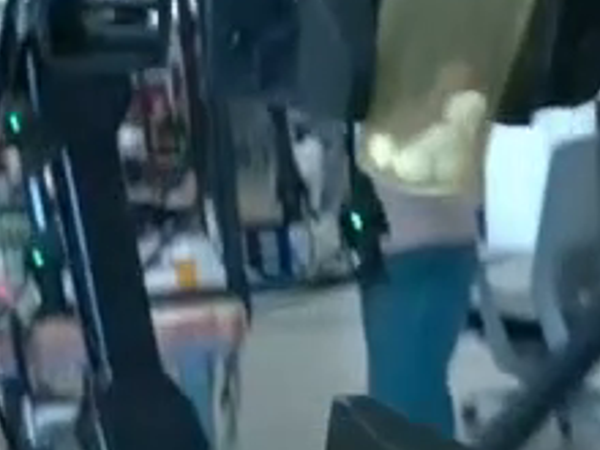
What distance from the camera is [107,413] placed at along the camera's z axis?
21.65 inches

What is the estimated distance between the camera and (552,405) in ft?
1.92

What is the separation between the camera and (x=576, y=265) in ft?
9.83

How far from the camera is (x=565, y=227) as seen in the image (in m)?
3.00

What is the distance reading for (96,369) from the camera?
55.4cm

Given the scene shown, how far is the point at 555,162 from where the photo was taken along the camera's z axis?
3.03m
